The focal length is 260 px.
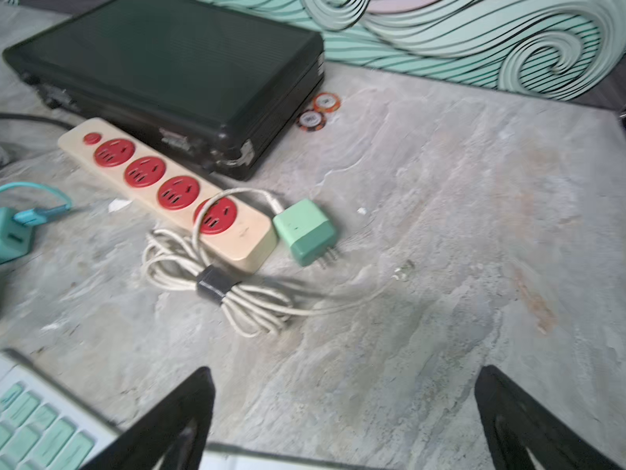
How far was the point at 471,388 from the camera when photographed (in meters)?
0.192

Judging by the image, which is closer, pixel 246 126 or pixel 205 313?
pixel 205 313

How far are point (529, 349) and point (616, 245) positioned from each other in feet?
0.544

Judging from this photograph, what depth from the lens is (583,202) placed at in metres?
0.275

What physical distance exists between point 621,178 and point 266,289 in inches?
17.50

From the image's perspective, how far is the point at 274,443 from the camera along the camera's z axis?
0.184 metres

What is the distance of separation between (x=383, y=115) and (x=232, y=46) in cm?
20.4

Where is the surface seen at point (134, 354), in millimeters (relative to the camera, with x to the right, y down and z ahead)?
(-134, 84, 216)

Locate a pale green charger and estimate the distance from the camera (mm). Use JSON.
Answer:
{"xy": [304, 232], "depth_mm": 235}

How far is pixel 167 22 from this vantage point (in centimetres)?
35.2

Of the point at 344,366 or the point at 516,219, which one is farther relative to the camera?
the point at 516,219

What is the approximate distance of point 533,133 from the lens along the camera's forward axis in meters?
0.335

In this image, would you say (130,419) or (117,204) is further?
(117,204)

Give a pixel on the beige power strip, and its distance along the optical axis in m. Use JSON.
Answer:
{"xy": [169, 192], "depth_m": 0.258}

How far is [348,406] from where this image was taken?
192mm

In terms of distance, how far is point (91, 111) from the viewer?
0.330 meters

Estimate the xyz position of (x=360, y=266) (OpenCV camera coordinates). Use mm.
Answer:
(46, 27, 247)

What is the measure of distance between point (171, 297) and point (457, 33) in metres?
0.483

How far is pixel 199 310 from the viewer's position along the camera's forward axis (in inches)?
9.14
